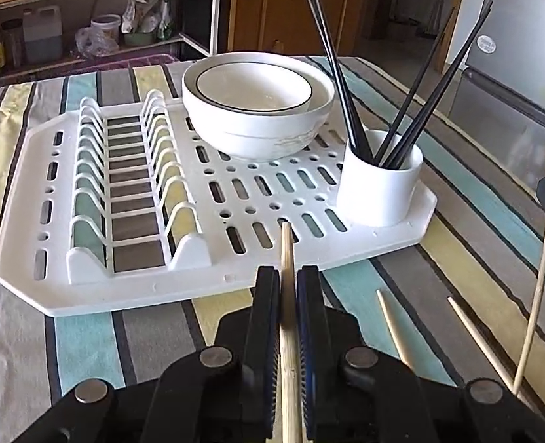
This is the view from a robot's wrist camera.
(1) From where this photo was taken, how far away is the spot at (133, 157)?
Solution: around 39.4 cm
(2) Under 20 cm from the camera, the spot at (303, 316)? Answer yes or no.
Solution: yes
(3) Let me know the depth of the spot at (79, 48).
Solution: around 134.6 cm
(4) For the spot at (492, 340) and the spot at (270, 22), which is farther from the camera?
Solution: the spot at (270, 22)
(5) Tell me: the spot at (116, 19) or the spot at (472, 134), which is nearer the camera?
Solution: the spot at (472, 134)
